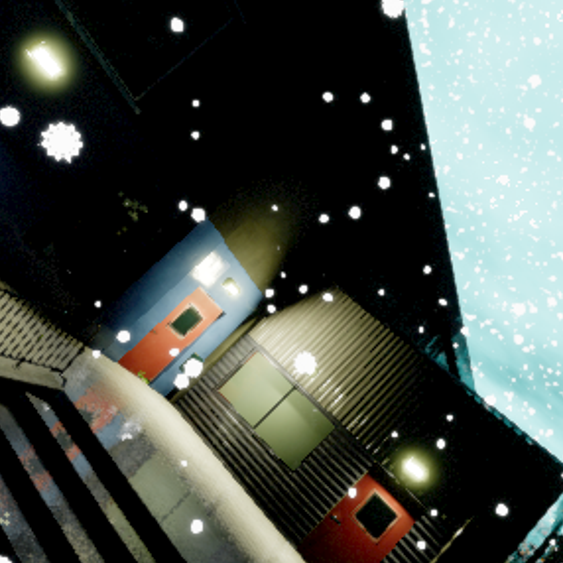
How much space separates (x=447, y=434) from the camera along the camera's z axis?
44.2ft

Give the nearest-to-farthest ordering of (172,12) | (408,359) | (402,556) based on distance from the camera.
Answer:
(172,12) → (402,556) → (408,359)

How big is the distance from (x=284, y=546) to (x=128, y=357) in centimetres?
533

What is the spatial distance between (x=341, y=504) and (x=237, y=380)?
162 inches

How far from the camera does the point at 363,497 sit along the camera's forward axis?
1352 centimetres

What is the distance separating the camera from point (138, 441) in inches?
394

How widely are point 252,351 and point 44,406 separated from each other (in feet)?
25.9

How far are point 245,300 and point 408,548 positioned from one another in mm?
6879

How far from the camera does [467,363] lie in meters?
28.0

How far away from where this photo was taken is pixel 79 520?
24.0 ft

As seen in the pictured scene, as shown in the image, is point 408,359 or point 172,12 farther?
point 408,359

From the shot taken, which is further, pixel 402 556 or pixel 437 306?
pixel 437 306

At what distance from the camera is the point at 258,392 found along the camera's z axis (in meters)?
15.6

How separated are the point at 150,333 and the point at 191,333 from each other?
1.24m

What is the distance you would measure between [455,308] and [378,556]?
1244 cm

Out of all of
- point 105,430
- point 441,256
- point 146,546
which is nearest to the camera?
point 146,546

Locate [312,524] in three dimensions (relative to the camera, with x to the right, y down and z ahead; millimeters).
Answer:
(700, 5226, 13508)

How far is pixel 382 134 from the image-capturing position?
1575 centimetres

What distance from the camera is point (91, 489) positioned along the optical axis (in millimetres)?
7540

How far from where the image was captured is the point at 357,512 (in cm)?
1342

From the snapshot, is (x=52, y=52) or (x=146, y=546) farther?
(x=52, y=52)

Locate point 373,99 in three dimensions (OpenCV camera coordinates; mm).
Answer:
(2157, -4191, 14407)

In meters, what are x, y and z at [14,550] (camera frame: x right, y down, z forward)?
(-2.52, 2.58, 6.27)
